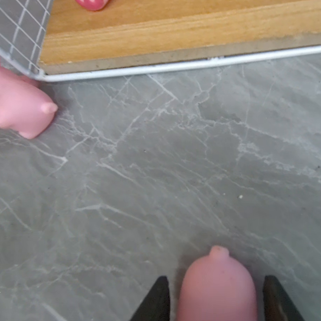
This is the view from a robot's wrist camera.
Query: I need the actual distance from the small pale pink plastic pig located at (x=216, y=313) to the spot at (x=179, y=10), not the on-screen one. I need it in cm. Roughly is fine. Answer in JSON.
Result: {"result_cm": 14}
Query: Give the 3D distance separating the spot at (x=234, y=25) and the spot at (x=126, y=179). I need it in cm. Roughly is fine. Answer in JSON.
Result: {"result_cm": 10}
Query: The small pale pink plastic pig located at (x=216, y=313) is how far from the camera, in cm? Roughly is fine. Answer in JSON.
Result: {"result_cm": 8}
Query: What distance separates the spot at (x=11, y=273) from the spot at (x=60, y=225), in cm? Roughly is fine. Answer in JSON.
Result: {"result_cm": 3}
